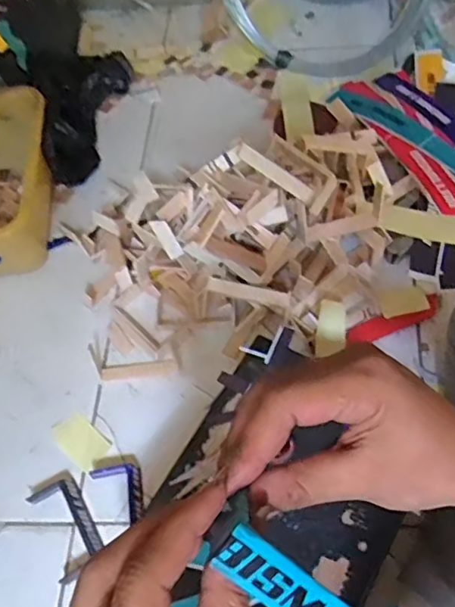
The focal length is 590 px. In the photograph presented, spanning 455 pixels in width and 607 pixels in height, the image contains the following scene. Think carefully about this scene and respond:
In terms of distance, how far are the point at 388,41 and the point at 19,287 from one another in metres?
0.679

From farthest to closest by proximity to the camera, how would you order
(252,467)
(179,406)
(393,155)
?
(393,155) > (179,406) > (252,467)

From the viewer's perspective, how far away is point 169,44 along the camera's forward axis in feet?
3.454

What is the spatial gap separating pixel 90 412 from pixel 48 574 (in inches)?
7.44

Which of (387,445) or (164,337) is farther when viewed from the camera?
(164,337)

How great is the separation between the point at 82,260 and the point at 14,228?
9.5cm

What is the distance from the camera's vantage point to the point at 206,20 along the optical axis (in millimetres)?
1042

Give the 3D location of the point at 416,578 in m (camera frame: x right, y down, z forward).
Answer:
(0.174, 0.255, 0.503)

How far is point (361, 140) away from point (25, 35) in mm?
488

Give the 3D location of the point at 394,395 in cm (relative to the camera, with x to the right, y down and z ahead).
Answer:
(7.4, 4.1, 24.8)

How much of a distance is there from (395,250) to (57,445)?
0.489 meters

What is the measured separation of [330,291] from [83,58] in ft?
1.848

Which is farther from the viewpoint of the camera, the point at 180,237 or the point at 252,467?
the point at 180,237

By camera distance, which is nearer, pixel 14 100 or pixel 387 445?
pixel 387 445

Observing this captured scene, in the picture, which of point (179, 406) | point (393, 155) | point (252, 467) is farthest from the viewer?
point (393, 155)

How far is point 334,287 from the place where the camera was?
75.7 cm

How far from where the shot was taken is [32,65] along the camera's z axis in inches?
34.87

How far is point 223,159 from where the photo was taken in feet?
2.509

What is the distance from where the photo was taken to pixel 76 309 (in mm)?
813

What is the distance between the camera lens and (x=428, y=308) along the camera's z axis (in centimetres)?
72.0

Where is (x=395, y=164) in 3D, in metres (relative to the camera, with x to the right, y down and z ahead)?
(0.242, -0.194, 0.834)

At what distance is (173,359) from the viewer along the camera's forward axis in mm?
743

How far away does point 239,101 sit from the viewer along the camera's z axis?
3.146 ft
